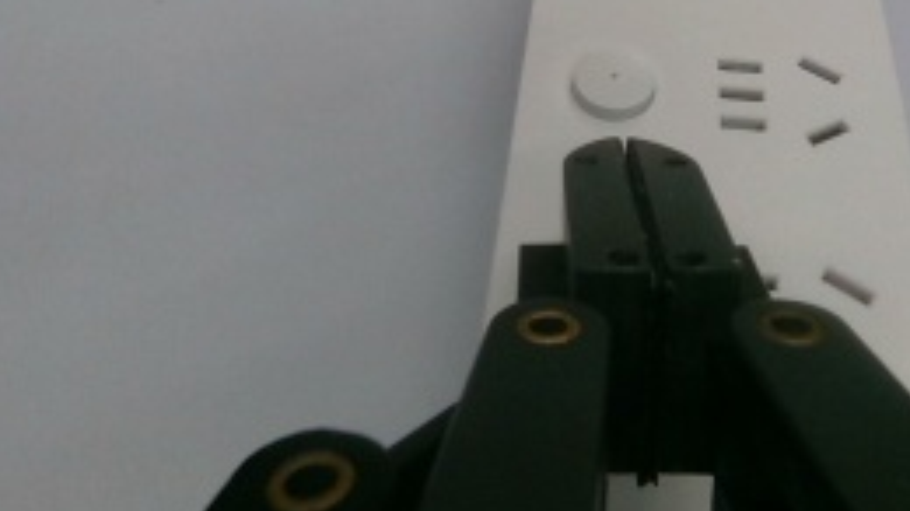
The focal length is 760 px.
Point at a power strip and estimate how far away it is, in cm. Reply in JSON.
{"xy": [708, 47], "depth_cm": 14.0}
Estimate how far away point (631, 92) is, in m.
0.132
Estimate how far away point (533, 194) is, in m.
0.117
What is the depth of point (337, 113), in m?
0.170
